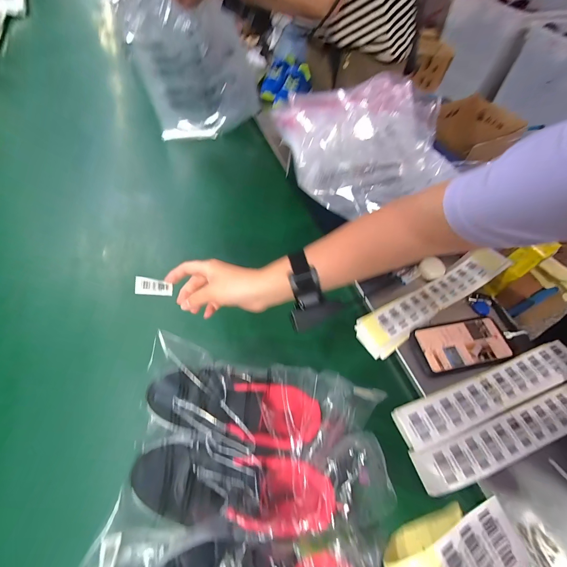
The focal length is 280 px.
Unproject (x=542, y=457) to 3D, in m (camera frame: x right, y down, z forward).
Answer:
(0.368, 0.247, 0.393)

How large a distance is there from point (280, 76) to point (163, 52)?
38.2 cm

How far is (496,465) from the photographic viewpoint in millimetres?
374

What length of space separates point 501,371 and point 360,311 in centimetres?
23.1

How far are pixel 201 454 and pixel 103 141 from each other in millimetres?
776

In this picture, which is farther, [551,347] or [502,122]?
[502,122]

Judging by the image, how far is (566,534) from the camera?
13.77 inches

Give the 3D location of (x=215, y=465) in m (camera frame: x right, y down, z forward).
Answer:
(-0.079, 0.211, 0.320)

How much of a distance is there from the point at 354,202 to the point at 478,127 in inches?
50.57

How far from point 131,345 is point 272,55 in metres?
1.238

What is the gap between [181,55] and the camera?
0.638 metres

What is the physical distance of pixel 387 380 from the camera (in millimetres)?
464

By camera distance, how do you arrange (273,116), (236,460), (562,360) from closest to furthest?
(236,460) → (562,360) → (273,116)

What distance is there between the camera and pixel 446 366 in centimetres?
44.7

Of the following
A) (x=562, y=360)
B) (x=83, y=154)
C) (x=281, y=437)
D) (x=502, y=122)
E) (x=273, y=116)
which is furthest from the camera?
(x=502, y=122)

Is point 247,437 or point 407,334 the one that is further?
point 407,334

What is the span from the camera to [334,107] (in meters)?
0.590

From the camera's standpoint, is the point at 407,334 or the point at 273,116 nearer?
the point at 407,334

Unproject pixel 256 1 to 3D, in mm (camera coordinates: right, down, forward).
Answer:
(-52, -540, 530)

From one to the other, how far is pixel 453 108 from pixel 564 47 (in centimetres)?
88.4

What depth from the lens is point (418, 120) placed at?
61.6 cm

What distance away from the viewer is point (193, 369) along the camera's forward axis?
0.393m

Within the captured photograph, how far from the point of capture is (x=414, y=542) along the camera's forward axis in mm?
277
